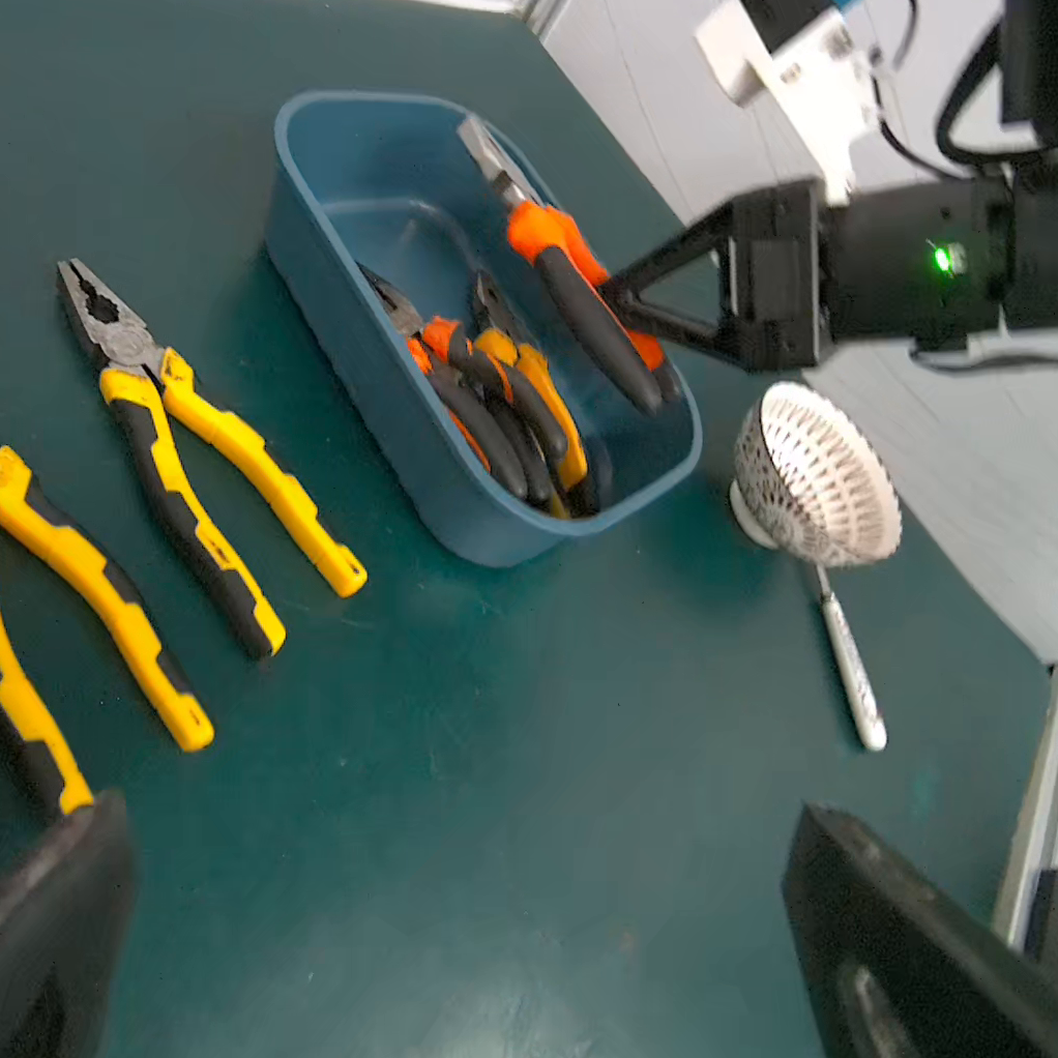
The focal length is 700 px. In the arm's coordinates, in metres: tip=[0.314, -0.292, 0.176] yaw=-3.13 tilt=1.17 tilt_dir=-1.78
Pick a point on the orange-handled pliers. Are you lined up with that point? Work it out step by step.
Orange-handled pliers: at (538, 236)
Where the gripper would land if lowered vertically: (215, 945)
Offset right in the picture ~ 0.068 m
Offset up in the picture ~ 0.238 m
Picture right, in the arm's axes = (cos(yaw), sin(yaw)) = (cos(-3.13), sin(-3.13)) = (-1.000, -0.012)
Picture up, in the arm's axes = (-sin(yaw), cos(yaw)) = (0.012, -1.000)
Move = offset right * picture right + offset up * picture up = 0.068 * (-1.000, -0.012) + 0.238 * (0.012, -1.000) = (-0.065, -0.239) m
Target = tip + move = (0.314, -0.292) + (-0.065, -0.239) = (0.249, -0.531) m
Length of the move = sqrt((-0.065)**2 + (-0.239)**2) = 0.248 m
Lined up (within 0.02 m)? 0.248 >= 0.02, so no
